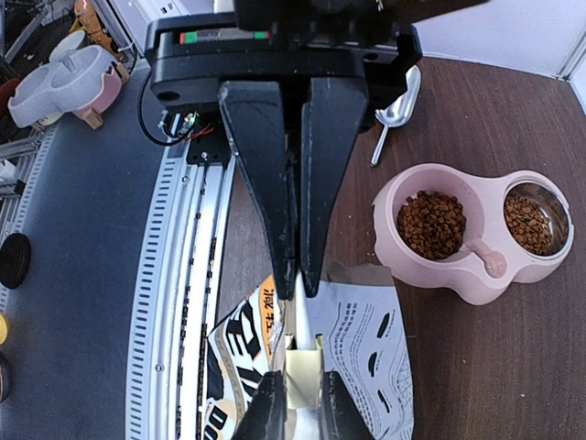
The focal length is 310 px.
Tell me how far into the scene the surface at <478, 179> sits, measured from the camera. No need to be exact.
~354mm

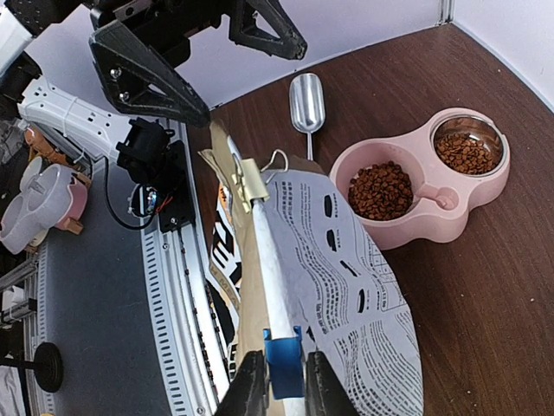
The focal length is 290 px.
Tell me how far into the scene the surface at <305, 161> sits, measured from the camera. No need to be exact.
~232mm

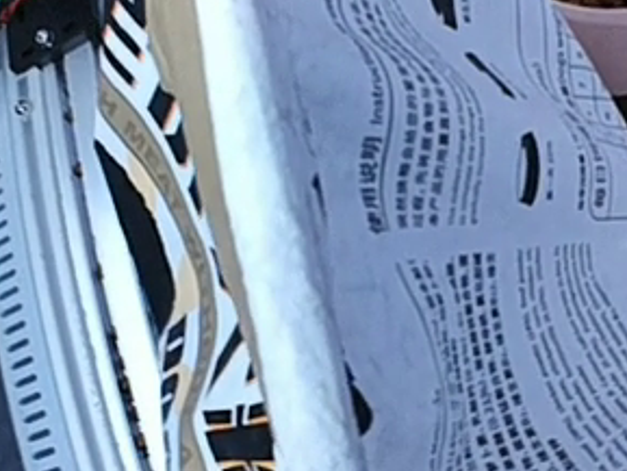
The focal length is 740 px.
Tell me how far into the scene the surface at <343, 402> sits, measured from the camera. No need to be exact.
~94mm

